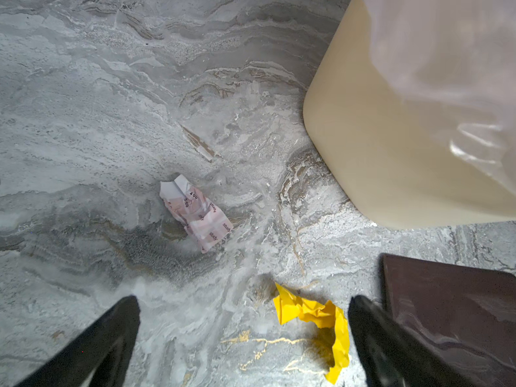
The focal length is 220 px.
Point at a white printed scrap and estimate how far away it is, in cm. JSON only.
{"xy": [206, 223], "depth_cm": 20.0}
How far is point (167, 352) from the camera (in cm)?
18.2
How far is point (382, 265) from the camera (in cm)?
22.9
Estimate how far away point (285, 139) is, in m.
0.26
